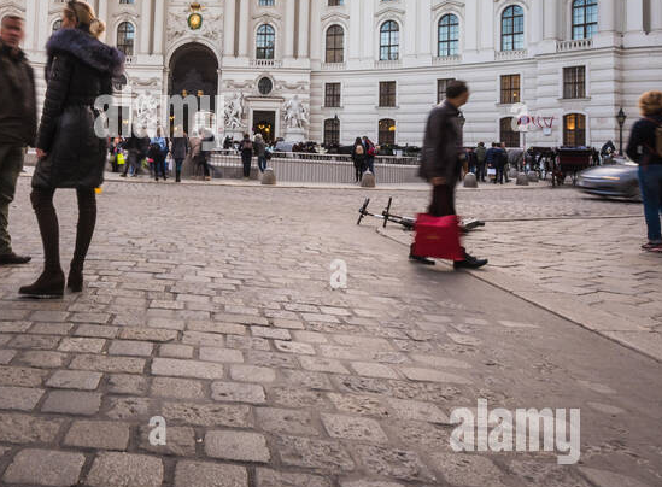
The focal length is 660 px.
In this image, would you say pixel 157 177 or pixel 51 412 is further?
pixel 157 177

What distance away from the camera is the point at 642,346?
14.0ft

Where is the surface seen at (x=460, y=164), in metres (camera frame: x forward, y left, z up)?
(6.98, -1.17, 0.82)

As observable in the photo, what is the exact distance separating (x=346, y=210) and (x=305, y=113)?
3191 cm

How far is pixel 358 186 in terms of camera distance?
26.6 metres

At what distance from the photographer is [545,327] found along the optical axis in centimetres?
466

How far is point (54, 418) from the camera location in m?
2.27

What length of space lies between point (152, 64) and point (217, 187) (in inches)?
1020

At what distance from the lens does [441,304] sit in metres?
5.09

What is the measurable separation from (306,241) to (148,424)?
20.0ft

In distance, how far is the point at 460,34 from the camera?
43658mm

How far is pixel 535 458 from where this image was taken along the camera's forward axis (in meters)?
2.54

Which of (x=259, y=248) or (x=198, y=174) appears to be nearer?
(x=259, y=248)

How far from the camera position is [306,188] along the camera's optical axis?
23393 mm

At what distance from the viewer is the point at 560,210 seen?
1600 cm

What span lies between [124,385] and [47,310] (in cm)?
137

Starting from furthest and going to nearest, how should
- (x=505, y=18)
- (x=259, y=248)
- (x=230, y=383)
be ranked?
(x=505, y=18) → (x=259, y=248) → (x=230, y=383)

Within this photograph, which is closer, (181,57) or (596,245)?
(596,245)

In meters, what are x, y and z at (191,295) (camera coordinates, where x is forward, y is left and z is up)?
(4.57, 1.00, -0.36)

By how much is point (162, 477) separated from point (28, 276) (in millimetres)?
3302

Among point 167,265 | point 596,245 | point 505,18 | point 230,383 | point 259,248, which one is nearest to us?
point 230,383

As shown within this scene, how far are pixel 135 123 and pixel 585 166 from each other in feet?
86.6

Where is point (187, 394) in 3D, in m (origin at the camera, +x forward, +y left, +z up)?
(2.69, 0.60, -0.61)
